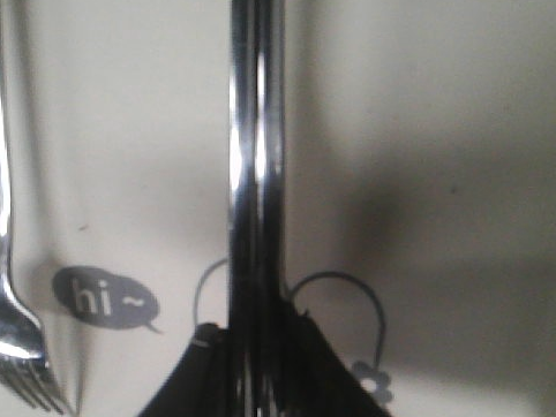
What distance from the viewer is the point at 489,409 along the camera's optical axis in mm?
132

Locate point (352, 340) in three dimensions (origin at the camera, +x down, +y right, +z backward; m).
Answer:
(0.031, 0.018, -0.136)

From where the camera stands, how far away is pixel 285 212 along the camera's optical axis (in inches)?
5.12

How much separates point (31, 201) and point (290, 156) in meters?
0.072

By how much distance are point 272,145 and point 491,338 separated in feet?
0.208

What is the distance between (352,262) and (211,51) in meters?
0.057

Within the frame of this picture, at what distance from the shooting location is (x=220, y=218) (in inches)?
5.35

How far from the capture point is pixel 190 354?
0.320 feet

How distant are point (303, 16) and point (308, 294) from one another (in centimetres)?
6.3

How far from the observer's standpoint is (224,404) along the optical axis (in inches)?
3.89

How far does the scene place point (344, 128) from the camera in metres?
0.122

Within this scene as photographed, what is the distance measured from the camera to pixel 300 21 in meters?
0.118

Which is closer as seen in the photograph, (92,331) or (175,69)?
(175,69)

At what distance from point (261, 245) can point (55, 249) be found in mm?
63

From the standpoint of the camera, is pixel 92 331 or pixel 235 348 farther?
pixel 92 331

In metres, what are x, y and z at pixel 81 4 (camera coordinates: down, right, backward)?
(-0.047, -0.045, -0.128)

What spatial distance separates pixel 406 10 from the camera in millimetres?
112

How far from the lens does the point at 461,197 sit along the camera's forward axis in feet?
0.393

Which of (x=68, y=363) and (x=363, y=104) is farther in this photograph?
(x=68, y=363)

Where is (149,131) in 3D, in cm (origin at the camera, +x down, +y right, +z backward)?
(-1.8, -3.1, -13.4)

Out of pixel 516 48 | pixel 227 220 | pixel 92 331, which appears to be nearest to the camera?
pixel 516 48

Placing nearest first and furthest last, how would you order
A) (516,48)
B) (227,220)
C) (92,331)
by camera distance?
(516,48), (227,220), (92,331)

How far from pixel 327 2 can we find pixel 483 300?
0.071 metres
